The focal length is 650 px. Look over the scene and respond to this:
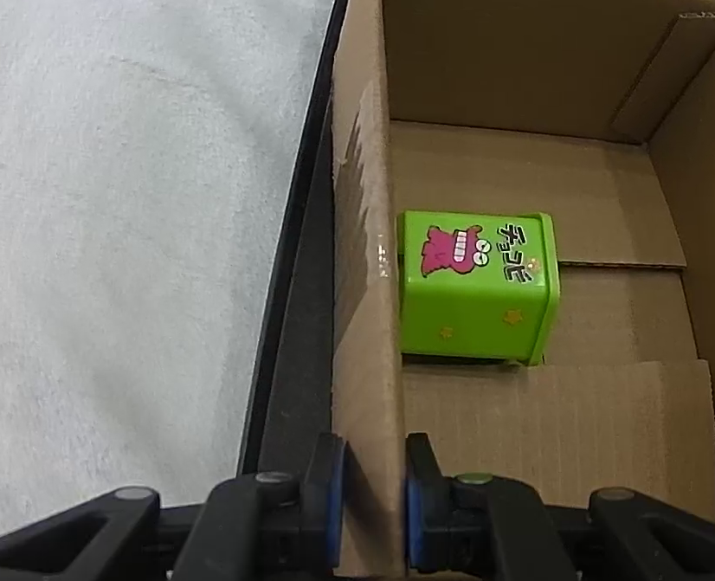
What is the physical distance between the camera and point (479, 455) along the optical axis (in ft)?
0.636

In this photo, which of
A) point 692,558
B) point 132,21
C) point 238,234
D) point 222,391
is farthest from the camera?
point 132,21

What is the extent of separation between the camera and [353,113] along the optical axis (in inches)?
6.99

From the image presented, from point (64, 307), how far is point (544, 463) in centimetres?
16.9

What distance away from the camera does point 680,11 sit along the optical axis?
196 millimetres

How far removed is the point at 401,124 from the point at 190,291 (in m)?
0.104

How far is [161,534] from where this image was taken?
8.5cm

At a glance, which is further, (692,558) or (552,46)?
(552,46)

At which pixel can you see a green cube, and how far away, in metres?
(473, 286), 0.176 metres

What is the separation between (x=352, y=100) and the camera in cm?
17.8

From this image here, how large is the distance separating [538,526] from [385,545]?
0.136 feet

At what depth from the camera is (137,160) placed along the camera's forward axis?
0.776ft

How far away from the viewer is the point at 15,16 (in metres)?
0.270

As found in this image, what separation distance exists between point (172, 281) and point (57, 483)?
0.079 meters

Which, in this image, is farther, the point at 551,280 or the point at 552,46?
the point at 552,46

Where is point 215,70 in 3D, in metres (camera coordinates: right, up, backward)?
(-0.061, 0.094, -0.261)

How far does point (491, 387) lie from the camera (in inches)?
7.98

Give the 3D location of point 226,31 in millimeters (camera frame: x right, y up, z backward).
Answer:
(-60, 117, -272)
